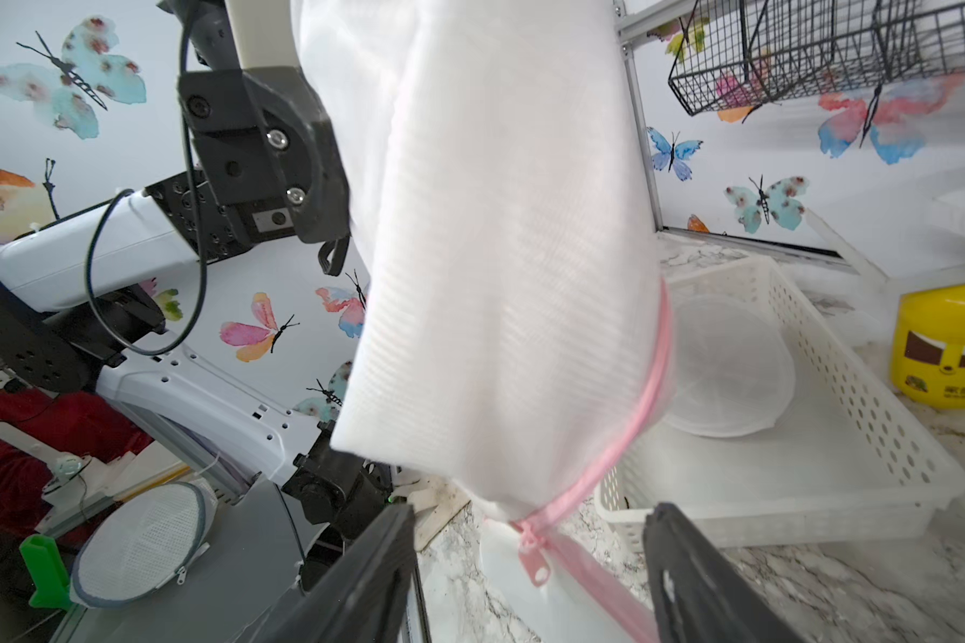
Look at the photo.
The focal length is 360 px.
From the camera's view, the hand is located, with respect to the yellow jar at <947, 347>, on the left.
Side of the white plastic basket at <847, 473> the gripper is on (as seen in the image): left
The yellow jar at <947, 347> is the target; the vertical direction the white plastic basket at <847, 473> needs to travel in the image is up.
